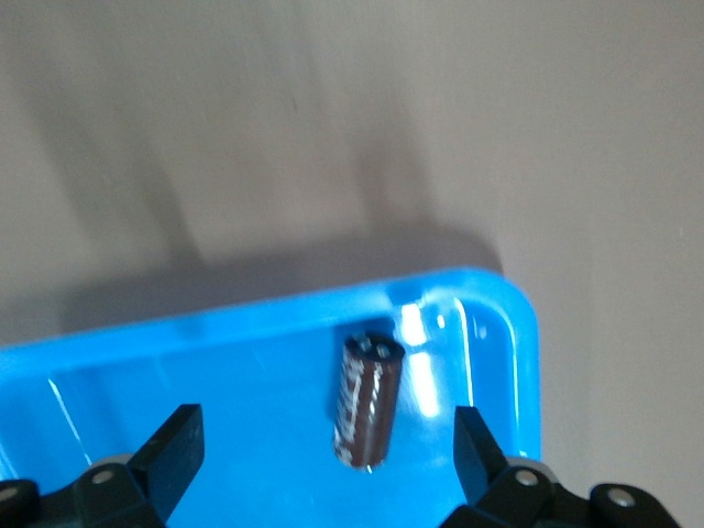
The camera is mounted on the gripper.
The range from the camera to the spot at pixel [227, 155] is 19 cm.
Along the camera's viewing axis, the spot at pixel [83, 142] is 18 cm out.
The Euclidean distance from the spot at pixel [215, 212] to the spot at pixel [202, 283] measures 4 cm.
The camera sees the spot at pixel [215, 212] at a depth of 20 cm.
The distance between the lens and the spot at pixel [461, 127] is 19 cm.
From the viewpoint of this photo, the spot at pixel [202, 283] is 21 cm away.
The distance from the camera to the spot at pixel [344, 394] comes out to 20 cm.
